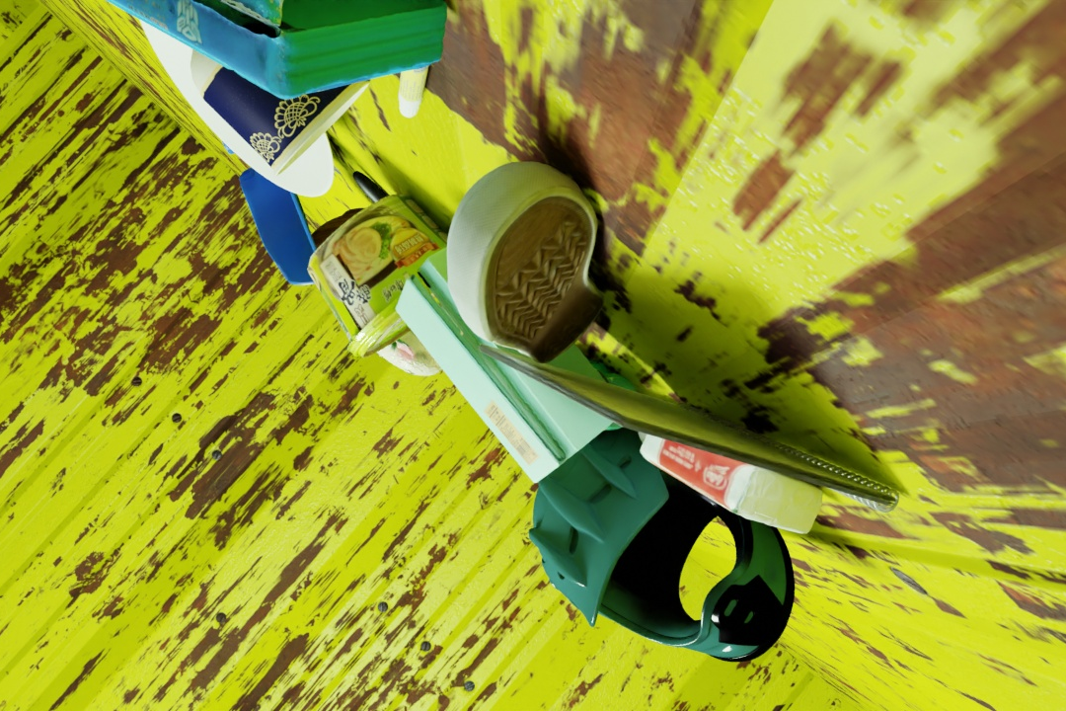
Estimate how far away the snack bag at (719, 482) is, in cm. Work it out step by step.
Opposite edges: (640, 450), (819, 510)
Physical size ≈ 13.5 cm
Size in pixels = √((819 − 640)² + (510 − 450)²) = 189 px
Focal length ≈ 910 px
Depth = focal length × physical size ÷ size in pixels = 910 × 13.5 ÷ 189 = 65.0 cm
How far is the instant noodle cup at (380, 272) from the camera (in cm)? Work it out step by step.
Opposite edges: (324, 299), (443, 235)
Physical size ≈ 12.5 cm
Size in pixels = √((443 − 324)² + (299 − 235)²) = 135 px
Depth = focal length × physical size ÷ size in pixels = 910 × 12.5 ÷ 135 = 84.3 cm
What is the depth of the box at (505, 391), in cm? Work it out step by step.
Opposite edges: (428, 258), (583, 449)
Physical size ≈ 19.5 cm
Size in pixels = √((583 − 428)² + (449 − 258)²) = 246 px
Depth = focal length × physical size ÷ size in pixels = 910 × 19.5 ÷ 246 = 72.1 cm
